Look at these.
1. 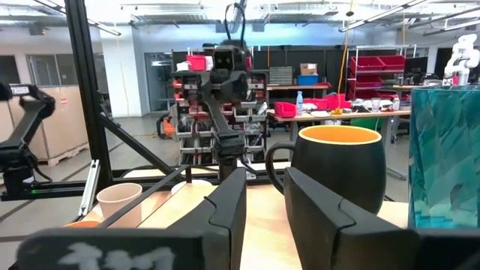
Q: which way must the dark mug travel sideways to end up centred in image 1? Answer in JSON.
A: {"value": "left"}
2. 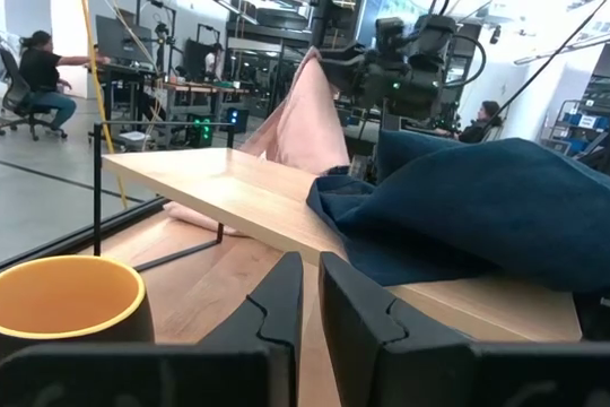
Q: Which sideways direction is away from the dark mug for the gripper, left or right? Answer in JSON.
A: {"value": "right"}
